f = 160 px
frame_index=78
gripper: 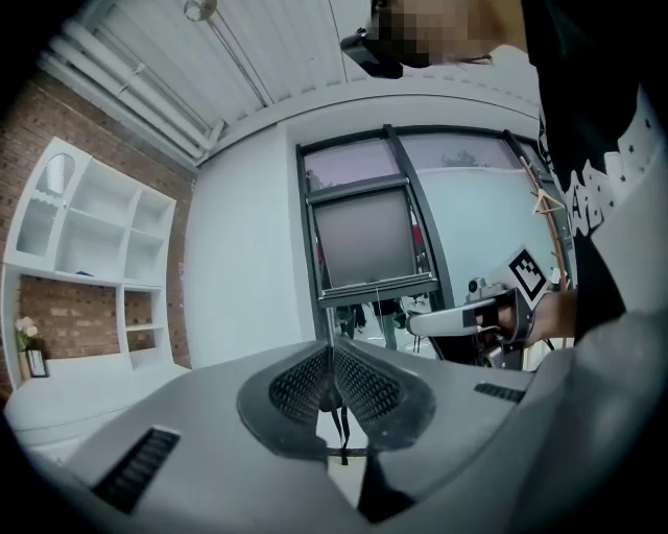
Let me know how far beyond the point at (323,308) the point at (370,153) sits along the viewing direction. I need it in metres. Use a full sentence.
The depth of the point at (370,153) exceeds that of the point at (323,308) by 0.17 m.

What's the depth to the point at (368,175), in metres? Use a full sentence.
The point at (368,175) has a depth from the camera of 1.24 m.

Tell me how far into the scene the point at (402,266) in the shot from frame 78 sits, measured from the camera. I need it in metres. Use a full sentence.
The range from the camera to the point at (402,266) in the shot from frame 78 is 1.14 m.

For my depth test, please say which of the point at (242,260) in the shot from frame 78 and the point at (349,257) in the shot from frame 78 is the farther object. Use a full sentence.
Depth comparison of the point at (242,260) in the shot from frame 78 and the point at (349,257) in the shot from frame 78: the farther is the point at (349,257) in the shot from frame 78.

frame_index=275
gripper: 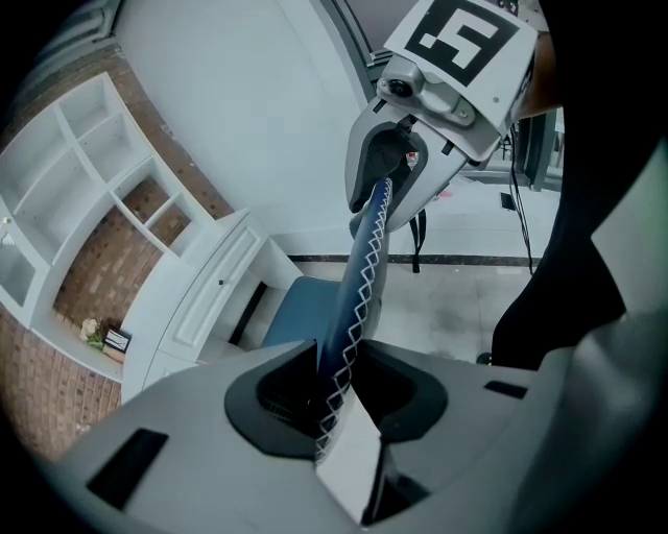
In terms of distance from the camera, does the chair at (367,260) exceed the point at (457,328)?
no

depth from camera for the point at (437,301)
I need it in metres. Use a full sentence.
Measured from the camera, the point at (437,301) is 0.78 m away.

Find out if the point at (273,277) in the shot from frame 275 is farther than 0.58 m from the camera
yes

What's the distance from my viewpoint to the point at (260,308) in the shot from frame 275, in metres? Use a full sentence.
Relative to the camera, the point at (260,308) in the shot from frame 275 sits at a depth of 1.27 m.

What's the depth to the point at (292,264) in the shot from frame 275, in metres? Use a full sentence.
Looking through the camera, the point at (292,264) in the shot from frame 275 is about 0.89 m away.

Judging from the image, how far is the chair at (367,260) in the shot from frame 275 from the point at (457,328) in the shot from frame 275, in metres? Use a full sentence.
The chair at (367,260) in the shot from frame 275 and the point at (457,328) in the shot from frame 275 sit about 0.90 m from each other.

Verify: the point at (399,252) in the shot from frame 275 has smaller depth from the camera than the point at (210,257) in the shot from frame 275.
no

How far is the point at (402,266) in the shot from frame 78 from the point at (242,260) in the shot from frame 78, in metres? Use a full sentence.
The estimated distance from the point at (242,260) in the shot from frame 78 to the point at (402,266) in the shot from frame 78 is 1.15 m.

